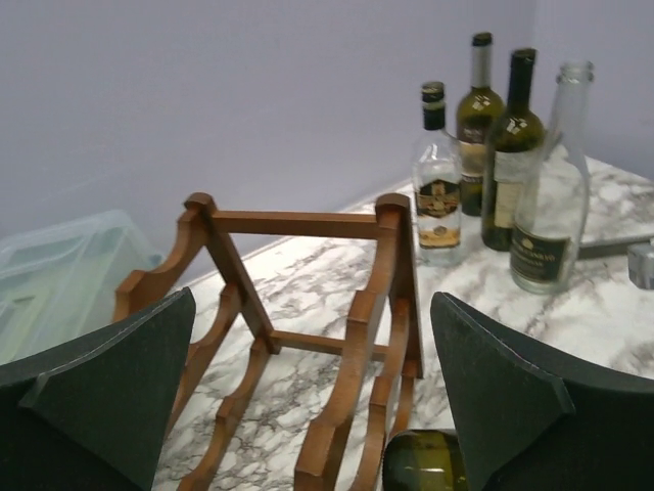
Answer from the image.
Estimate, in the real 3D scene, the distance from point x=199, y=460 to point x=98, y=260.
roughly 27.3 cm
Compare the depth of point x=609, y=95 and point x=110, y=432. Which is farther?
point x=609, y=95
Which is farther away in this picture, point x=195, y=85 or point x=357, y=419?
point x=195, y=85
